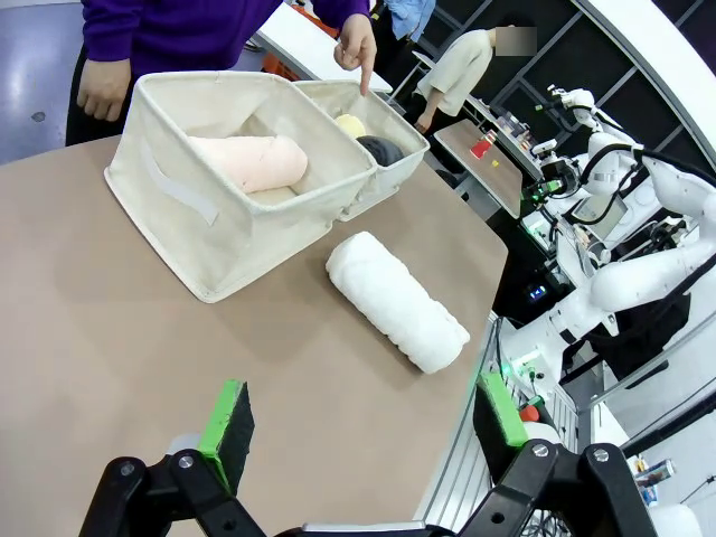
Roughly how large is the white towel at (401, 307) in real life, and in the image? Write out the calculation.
True size: about 20.8 cm
Edge pixels: (338, 245), (453, 359)
Size in the image = sqrt((453 - 338)^2 + (359 - 245)^2) = 162 px
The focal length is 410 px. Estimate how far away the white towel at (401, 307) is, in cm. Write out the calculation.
Depth = focal length * true size / size in the image = 410 * 20.8 / 162 = 52.6 cm
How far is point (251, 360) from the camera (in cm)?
39.8
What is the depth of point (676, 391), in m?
1.98
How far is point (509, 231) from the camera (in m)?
2.06
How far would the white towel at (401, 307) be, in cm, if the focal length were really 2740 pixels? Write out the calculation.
Depth = focal length * true size / size in the image = 2740 * 20.8 / 162 = 351.8 cm
